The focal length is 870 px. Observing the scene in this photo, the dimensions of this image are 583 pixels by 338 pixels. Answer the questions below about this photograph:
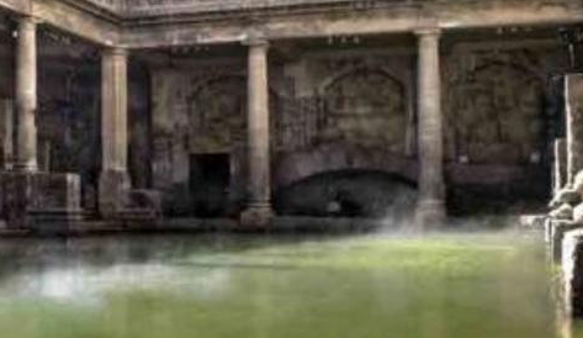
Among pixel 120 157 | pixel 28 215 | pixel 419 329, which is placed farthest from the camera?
pixel 120 157

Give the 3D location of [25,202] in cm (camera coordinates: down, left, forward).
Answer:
(77, 605, 1935)

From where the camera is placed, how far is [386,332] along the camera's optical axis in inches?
171

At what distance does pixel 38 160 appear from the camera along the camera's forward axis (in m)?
28.8

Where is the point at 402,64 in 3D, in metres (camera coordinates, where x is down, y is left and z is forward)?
(-3.34, -3.53, 28.64)

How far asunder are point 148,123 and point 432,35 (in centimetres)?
1100

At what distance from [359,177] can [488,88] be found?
4893 mm

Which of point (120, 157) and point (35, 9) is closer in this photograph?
point (35, 9)

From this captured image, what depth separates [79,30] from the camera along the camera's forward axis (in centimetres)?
2351

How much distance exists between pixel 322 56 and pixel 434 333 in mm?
25178

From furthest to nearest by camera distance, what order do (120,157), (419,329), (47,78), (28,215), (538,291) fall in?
(47,78) → (120,157) → (28,215) → (538,291) → (419,329)

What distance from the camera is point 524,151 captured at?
27572 mm

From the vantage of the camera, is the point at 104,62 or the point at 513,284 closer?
the point at 513,284

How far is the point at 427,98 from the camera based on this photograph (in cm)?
2495

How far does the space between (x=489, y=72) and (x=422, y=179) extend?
5210 millimetres

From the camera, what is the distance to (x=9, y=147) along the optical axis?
27.7 metres

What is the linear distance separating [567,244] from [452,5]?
20.1m

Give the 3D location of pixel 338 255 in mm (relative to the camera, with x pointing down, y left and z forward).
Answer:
(1087, -575, 10949)

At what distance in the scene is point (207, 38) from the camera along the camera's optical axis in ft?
84.5

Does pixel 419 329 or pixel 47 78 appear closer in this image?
pixel 419 329

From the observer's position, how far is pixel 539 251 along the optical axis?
11883mm

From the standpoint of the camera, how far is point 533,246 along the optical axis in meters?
13.1

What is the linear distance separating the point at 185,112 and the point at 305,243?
1643 cm
